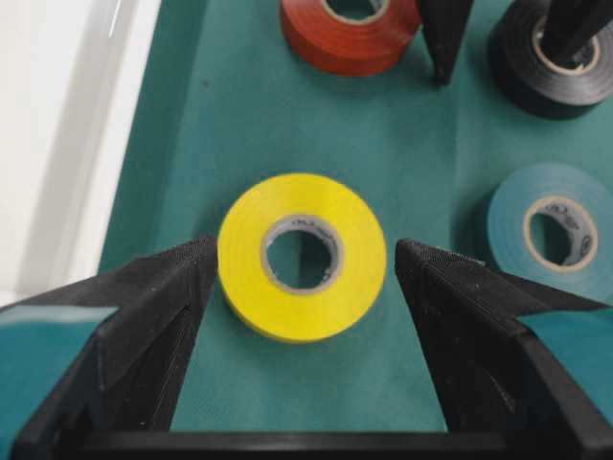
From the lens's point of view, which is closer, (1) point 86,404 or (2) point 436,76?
(1) point 86,404

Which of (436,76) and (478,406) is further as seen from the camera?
(436,76)

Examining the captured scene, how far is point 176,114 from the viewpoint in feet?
0.963

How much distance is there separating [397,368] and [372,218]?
0.068 meters

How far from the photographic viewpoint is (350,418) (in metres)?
0.264

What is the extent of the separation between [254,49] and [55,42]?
97mm

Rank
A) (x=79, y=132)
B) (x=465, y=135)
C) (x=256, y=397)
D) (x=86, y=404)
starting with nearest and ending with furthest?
(x=86, y=404) < (x=256, y=397) < (x=79, y=132) < (x=465, y=135)

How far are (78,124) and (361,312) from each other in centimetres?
15.8

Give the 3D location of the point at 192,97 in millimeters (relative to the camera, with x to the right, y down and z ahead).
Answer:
(-51, -63, 297)

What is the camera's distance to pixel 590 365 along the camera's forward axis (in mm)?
86

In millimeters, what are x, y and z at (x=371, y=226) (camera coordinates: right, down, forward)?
(33, 1, 271)

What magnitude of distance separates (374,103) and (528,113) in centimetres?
8.3

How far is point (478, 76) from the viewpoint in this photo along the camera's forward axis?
1.060 feet

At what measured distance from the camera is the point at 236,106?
299 mm

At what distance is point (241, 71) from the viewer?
0.305 meters

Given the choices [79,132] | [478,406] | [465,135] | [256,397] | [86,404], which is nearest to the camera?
[86,404]

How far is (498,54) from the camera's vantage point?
0.315 meters

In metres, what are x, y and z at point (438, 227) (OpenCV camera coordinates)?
(0.069, 0.001, 0.295)

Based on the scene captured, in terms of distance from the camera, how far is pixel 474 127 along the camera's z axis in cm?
31.3

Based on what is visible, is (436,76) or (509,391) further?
(436,76)

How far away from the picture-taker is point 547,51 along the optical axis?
1.005ft

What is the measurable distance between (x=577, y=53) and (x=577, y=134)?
1.69 inches

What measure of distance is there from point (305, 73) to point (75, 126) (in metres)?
0.115
